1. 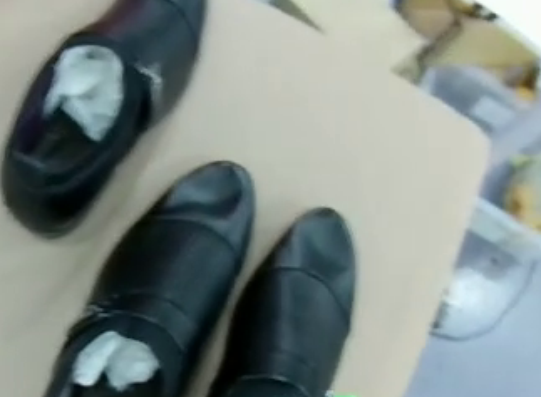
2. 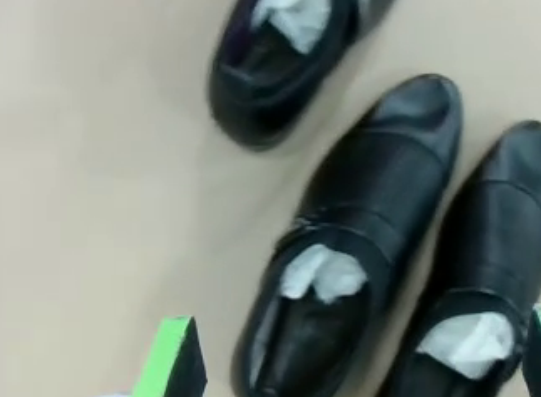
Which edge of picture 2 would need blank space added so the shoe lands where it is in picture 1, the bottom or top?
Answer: Top
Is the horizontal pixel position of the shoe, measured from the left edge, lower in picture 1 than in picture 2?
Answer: Yes
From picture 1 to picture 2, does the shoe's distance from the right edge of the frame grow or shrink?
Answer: Shrink
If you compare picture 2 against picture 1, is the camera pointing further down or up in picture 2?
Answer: Down
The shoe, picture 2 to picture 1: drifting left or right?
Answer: Left
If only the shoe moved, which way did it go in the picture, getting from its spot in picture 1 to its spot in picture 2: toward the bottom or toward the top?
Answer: Toward the top
